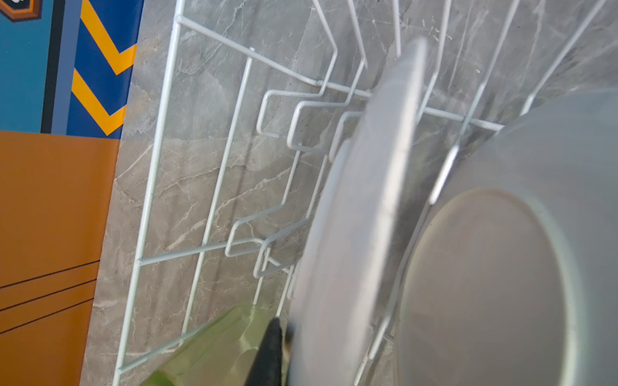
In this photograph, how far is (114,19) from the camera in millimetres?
331

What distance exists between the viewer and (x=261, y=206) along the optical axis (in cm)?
26.8

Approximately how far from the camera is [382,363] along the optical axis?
22.6 centimetres

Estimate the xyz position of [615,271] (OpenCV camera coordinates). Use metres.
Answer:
(0.071, 0.017, 0.067)

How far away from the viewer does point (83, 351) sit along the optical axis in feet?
1.619

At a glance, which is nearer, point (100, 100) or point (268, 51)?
point (268, 51)

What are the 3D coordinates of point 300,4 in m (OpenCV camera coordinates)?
(-0.008, -0.156, 0.231)

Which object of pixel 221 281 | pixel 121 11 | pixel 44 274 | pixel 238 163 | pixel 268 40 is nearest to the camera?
pixel 268 40

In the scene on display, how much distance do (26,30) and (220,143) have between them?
0.240 m

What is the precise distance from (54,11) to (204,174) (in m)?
0.241

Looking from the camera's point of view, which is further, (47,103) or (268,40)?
(47,103)

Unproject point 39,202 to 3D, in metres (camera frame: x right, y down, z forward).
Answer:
(-0.360, 0.011, 0.344)

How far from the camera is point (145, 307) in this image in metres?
0.370

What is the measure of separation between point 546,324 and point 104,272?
1.690 ft

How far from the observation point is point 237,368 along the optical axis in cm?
19.8

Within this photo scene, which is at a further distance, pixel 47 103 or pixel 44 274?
pixel 44 274

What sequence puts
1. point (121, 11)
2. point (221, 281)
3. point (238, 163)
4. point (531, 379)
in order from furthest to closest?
point (121, 11) → point (221, 281) → point (238, 163) → point (531, 379)

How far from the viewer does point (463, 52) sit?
0.183 metres

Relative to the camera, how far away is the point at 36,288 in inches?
15.08

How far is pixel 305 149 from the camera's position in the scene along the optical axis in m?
0.239

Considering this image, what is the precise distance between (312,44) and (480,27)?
0.123 metres

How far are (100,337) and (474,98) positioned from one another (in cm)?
58.2

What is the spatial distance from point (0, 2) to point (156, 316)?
367mm
